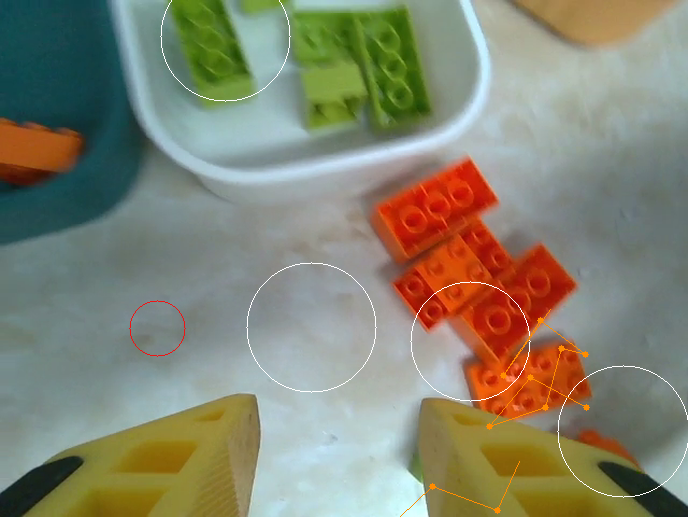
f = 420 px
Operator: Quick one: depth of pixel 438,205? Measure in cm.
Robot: roughly 23.2 centimetres
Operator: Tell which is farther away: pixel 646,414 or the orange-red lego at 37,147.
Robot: pixel 646,414
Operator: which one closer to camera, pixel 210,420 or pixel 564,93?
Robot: pixel 210,420
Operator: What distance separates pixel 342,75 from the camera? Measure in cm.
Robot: roughly 22.5 centimetres
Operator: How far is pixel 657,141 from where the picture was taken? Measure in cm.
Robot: roughly 28.2 centimetres
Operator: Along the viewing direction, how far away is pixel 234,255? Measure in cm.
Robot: roughly 23.2 centimetres
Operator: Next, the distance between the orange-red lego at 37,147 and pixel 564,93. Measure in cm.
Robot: roughly 31.2 centimetres
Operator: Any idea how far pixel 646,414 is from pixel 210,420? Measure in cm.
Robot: roughly 26.3 centimetres
